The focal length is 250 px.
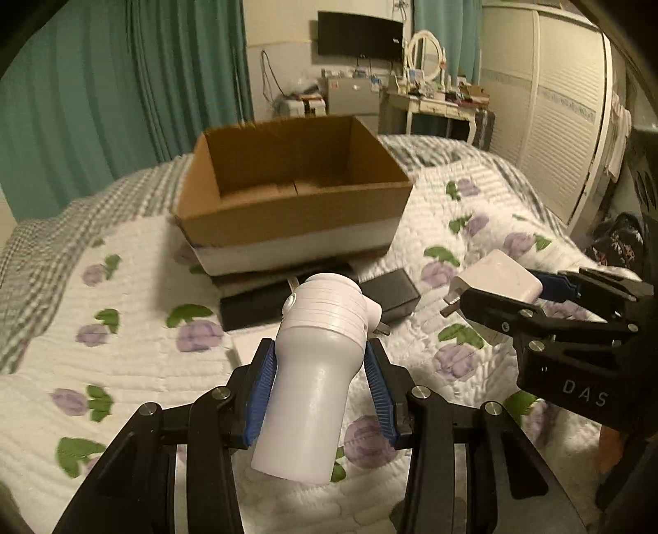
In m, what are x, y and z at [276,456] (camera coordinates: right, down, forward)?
(-0.015, 0.063, 0.074)

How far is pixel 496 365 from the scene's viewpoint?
7.24 inches

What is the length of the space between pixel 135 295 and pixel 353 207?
0.264 metres

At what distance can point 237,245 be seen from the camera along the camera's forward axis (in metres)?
0.220

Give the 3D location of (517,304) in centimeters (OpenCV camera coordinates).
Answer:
(9.9, 1.1, 9.8)

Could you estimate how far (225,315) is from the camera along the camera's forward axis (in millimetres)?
243

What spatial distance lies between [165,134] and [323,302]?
2355 millimetres

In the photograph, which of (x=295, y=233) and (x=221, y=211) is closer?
(x=221, y=211)

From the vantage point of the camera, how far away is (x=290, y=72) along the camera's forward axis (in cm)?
149.3

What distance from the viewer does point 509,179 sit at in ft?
1.199

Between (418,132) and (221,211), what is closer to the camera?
(221,211)

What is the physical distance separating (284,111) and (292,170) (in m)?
1.572

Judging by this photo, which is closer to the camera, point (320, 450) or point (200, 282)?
point (320, 450)

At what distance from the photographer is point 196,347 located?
218 millimetres

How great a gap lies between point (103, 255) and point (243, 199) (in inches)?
9.32

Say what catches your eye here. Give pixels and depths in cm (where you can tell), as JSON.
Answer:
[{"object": "open cardboard box", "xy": [288, 222], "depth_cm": 21.5}, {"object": "mirror", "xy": [425, 57]}]

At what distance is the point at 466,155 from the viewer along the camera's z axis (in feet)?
1.302

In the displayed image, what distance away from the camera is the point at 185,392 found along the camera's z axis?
0.185 metres
